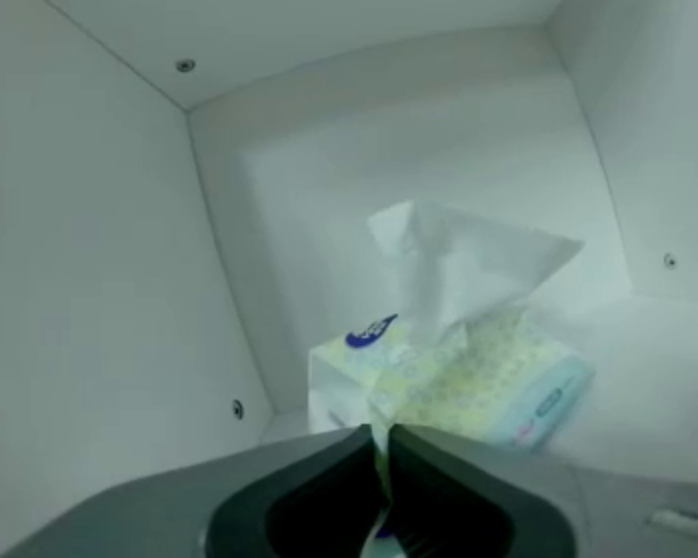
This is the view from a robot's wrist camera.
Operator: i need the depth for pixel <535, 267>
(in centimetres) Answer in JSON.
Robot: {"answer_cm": 11.9}
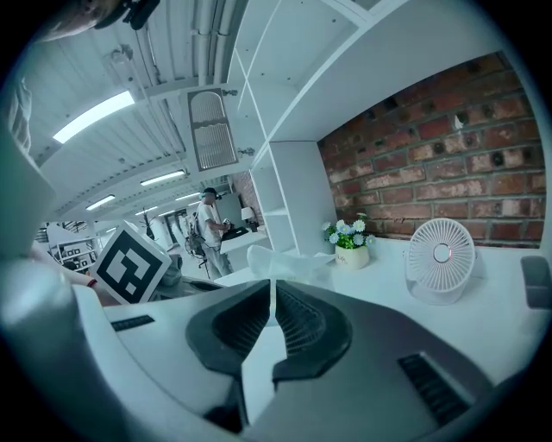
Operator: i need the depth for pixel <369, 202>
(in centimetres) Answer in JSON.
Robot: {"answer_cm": 45.4}
